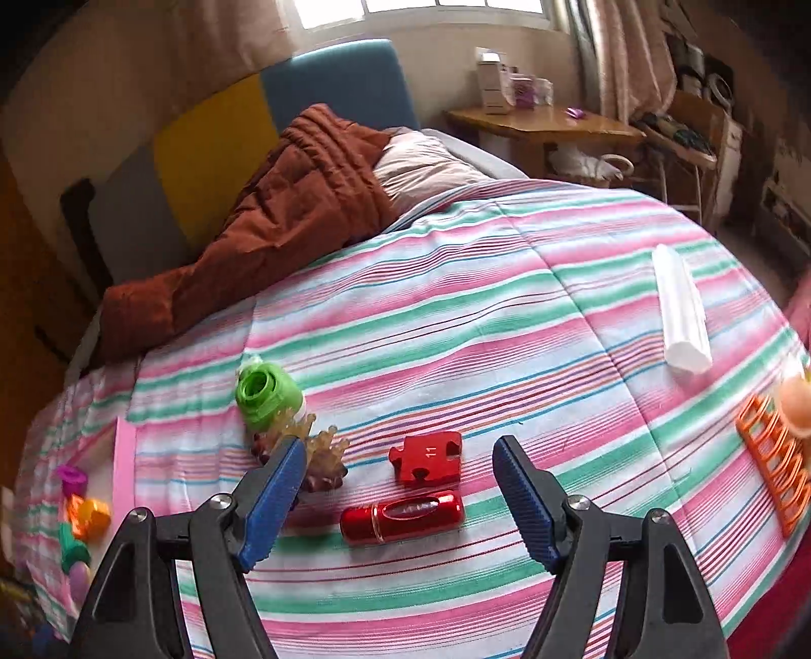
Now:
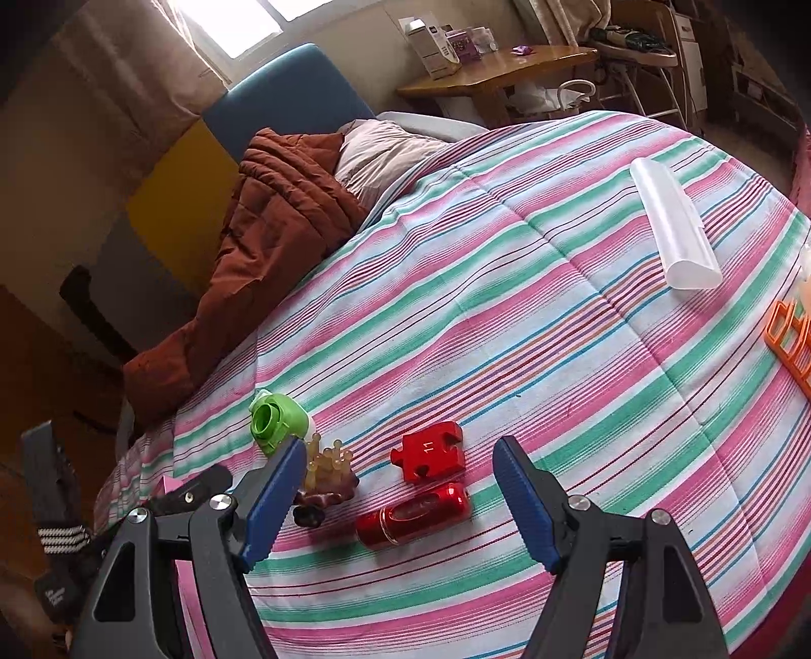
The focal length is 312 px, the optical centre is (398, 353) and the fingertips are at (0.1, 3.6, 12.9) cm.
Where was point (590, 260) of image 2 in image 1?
[603, 321]
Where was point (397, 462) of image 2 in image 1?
[395, 460]
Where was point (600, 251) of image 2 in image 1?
[612, 315]
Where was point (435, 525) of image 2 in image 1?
[423, 530]
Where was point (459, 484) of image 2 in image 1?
[457, 493]
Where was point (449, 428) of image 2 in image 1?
[454, 438]
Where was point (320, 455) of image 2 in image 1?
[313, 437]
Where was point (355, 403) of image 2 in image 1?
[355, 393]
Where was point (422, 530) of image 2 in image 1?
[409, 533]
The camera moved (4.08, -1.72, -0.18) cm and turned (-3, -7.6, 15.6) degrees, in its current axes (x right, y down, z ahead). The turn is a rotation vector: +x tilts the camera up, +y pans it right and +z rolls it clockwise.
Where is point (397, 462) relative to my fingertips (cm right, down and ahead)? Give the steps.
Match in image 1: (395, 460)
Lens distortion: small
Corrected for the turn = (395, 460) rotated by (3, 7.6, -15.6) degrees = (463, 435)
Disparity in x = 463 - 397 = 66 px
Pixels from centre = 463 - 398 = 65 px
Depth = (focal length · move right - pixels from centre · move ahead) / disparity = (312 · 4.08 - 65 · (-0.18)) / 66 = (1272.96 - (-11.7)) / 66 = 1284.66 / 66 = 19.5 cm
Right of the camera ≈ -0.1 cm
Down from the camera ≈ 7.0 cm
Offset = (right, down, depth) - fingertips = (-0.1, 7.0, 19.5) - (0.1, 3.6, 12.9) = (-0.2, 3.4, 6.6) cm
Would the fingertips close on that exact spot? no
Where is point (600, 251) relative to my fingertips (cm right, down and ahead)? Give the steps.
Match in image 1: (612, 315)
Lens distortion: too large to triangulate
Estimated depth ≈ 20.5 cm
Right of the camera ≈ 16.4 cm
Down from the camera ≈ -8.4 cm
Offset = (right, down, depth) - fingertips = (16.4, -8.4, 20.5) - (0.1, 3.6, 12.9) = (16.3, -12.0, 7.6) cm
Would the fingertips close on that exact spot? no
